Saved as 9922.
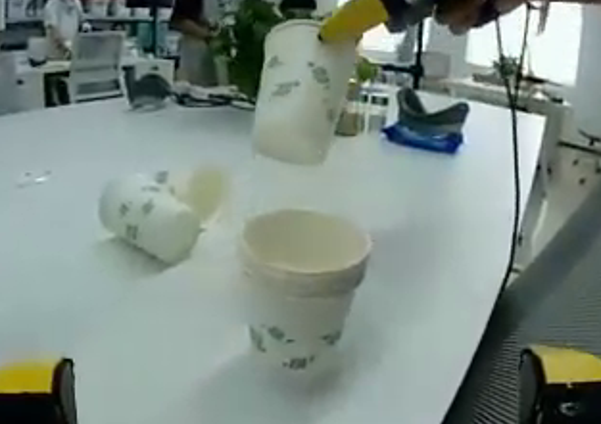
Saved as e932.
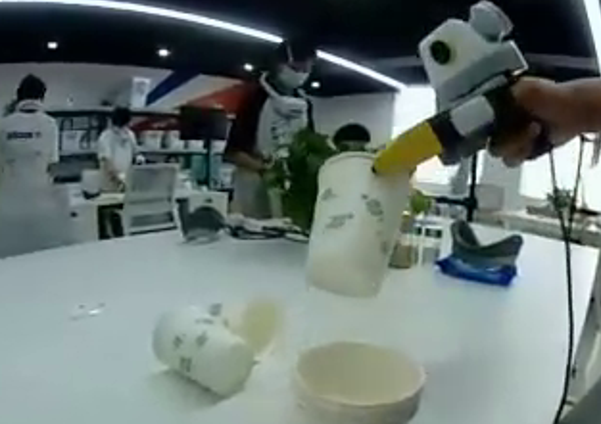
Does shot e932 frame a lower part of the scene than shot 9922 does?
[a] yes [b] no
b
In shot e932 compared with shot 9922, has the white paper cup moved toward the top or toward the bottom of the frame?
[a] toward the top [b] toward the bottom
b
